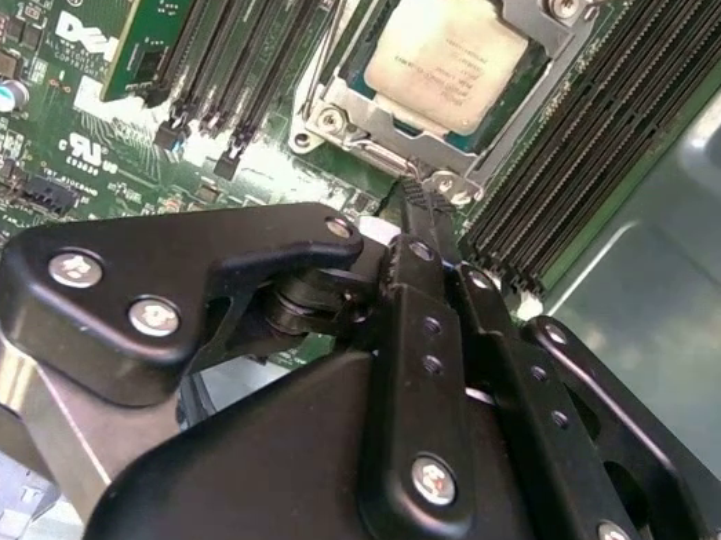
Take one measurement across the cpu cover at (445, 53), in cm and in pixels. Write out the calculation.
Real span ~ 7.6 cm
Edges: (341, 8), (547, 97)
Span in the image = sqrt((547 - 341)**2 + (97 - 8)**2) = 224 px
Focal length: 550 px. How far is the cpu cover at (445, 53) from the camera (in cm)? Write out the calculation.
Depth = focal length * real span / span in the image = 550 * 7.6 / 224 = 18.7 cm
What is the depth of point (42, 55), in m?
0.176
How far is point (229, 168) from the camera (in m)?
0.197
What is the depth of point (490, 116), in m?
0.190
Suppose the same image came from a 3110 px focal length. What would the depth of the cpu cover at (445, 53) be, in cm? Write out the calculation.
Depth = focal length * real span / span in the image = 3110 * 7.6 / 224 = 105.5 cm
